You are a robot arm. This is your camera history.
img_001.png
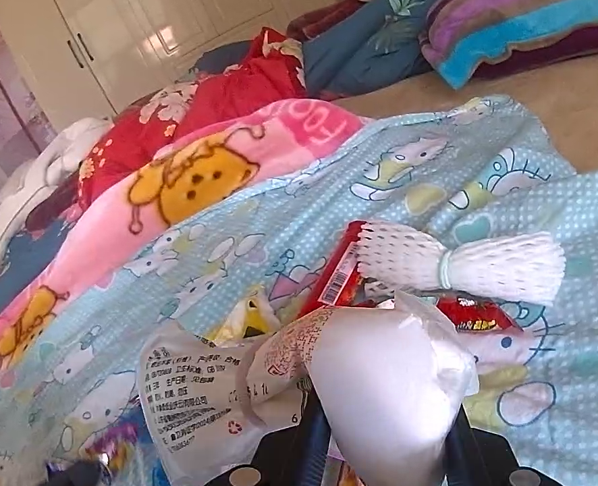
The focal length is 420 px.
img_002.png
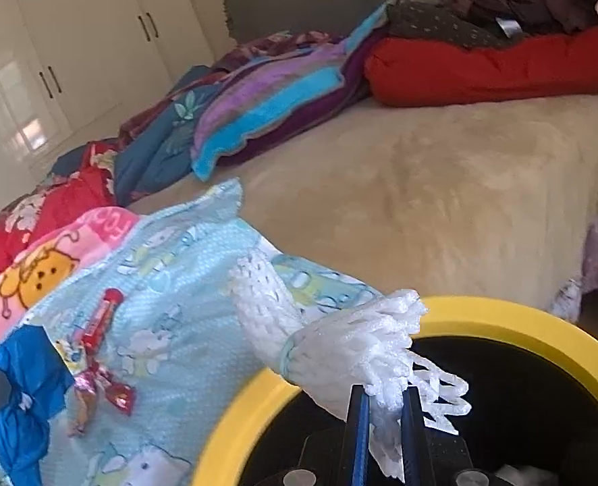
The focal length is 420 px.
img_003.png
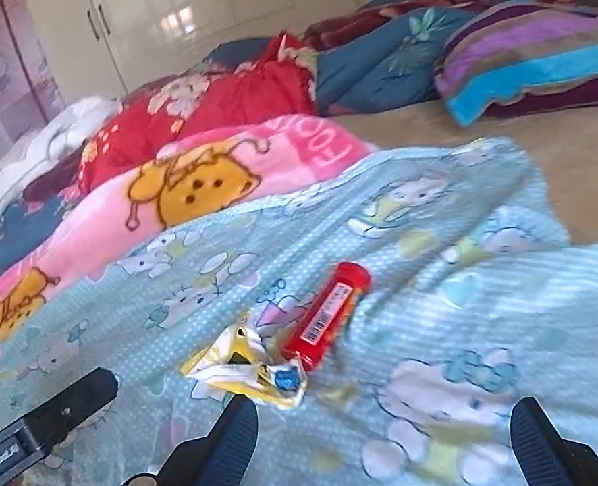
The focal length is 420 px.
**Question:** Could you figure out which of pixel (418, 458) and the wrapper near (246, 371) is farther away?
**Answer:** The wrapper near (246, 371)

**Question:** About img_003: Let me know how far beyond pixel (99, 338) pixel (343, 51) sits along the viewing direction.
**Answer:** 33.2 centimetres

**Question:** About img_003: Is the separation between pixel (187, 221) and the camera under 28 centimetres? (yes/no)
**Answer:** No

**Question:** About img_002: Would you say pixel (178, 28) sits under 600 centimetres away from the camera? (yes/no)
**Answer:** Yes

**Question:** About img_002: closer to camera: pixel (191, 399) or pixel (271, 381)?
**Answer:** Pixel (271, 381)

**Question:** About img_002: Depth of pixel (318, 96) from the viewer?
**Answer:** 84.0 centimetres

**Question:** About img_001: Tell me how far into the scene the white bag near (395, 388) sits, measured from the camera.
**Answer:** 9.2 centimetres

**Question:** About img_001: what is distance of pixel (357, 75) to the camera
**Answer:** 76.3 centimetres

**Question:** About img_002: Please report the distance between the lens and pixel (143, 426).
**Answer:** 32.2 centimetres

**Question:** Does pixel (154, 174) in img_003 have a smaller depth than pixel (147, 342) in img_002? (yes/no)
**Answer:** No

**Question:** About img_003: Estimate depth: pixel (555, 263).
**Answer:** 24.8 centimetres

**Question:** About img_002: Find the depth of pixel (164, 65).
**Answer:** 282.2 centimetres

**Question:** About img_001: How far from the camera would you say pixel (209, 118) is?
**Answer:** 73.6 centimetres

